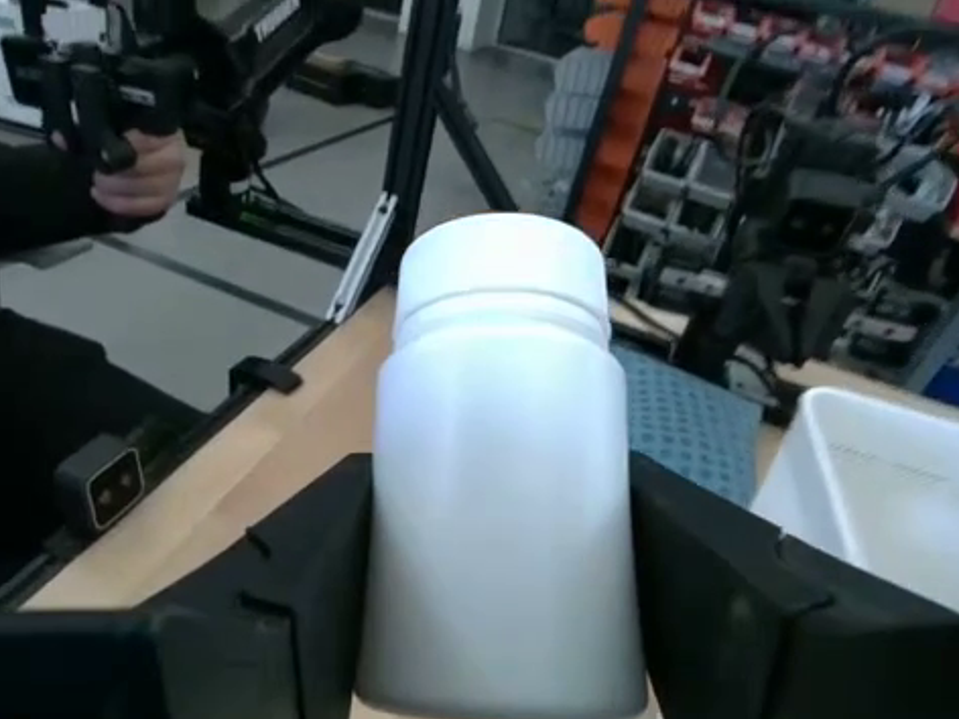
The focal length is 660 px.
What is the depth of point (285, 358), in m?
0.602
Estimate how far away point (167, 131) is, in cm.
60.9
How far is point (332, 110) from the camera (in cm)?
371.3
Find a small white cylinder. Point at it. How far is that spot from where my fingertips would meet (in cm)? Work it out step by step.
Where the fingertips would meet: pixel (487, 478), depth: about 10.9 cm
Small white cylinder: pixel (502, 476), depth: about 8.6 cm
Ahead = object depth - fingertip depth = 8.6 - 10.9 = -2.3 cm
Right of the fingertips: about 0.0 cm
Down from the fingertips: about -0.4 cm
Distance = sqrt(ahead^2 + right^2 + down^2) = sqrt((-2.3)^2 + 0.0^2 + (-0.4)^2) = 2.3 cm
